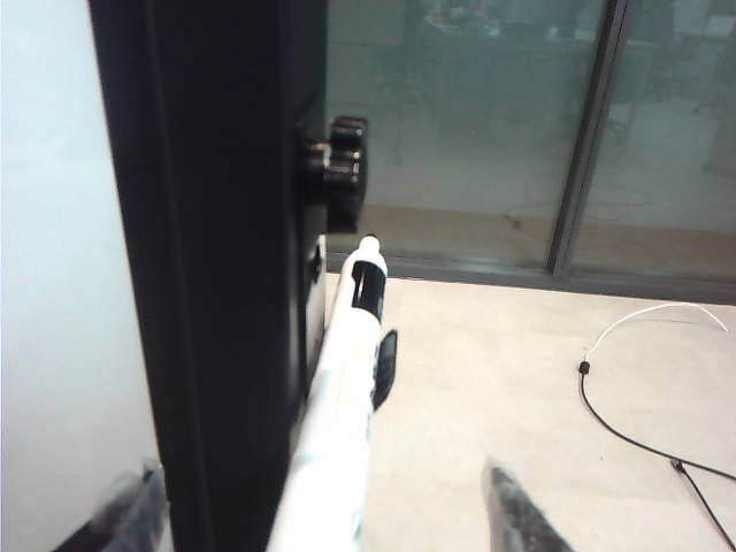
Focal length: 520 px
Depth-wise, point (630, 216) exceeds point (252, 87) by 1.5 m.
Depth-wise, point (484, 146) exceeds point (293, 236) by 1.4 m.
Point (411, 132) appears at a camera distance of 1.5 m.
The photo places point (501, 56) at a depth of 1.4 m.
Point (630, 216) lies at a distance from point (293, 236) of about 1.7 m.
